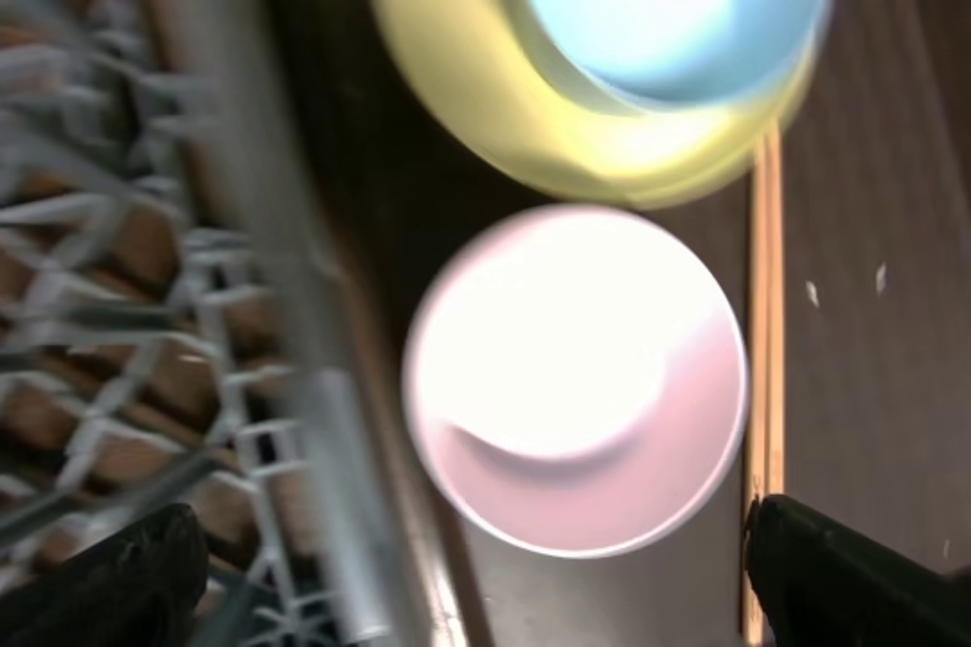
up-down alignment to the blue bowl at pixel x=671, y=53, tool frame ... up: 2.7 in
fingers to the blue bowl at pixel x=671, y=53 forward along the gripper's axis ... 8.2 in
required lateral move for the blue bowl at pixel x=671, y=53 ... right
